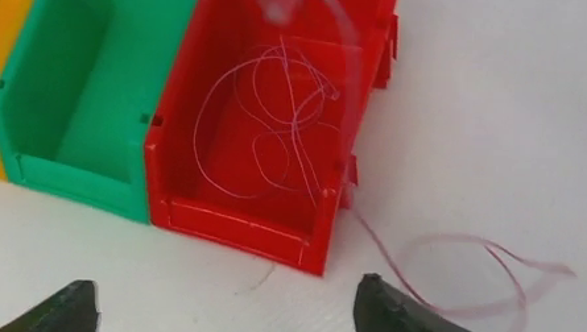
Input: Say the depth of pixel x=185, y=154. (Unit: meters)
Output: 0.373
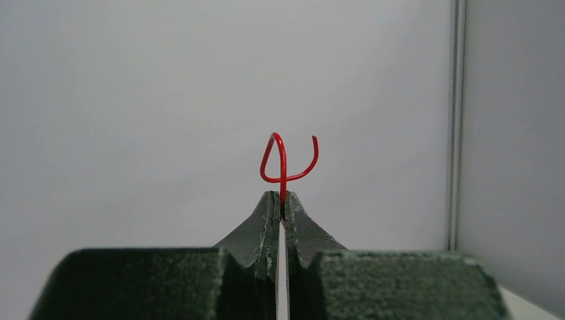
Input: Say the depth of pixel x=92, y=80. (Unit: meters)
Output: 0.431
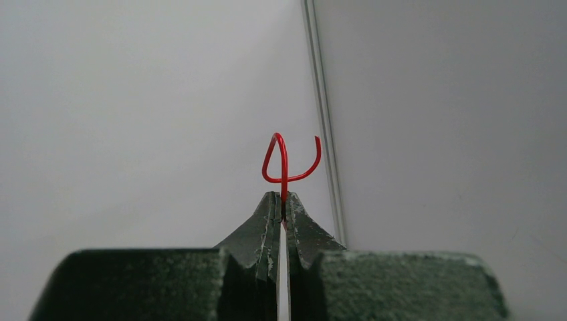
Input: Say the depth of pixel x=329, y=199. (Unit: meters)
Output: 0.981
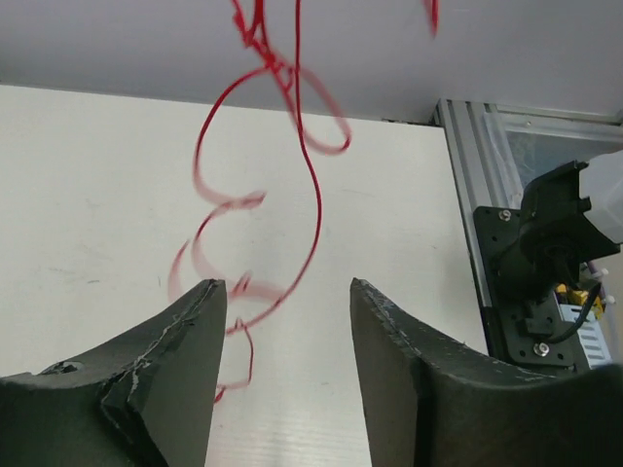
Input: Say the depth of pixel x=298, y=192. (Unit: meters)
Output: 0.524
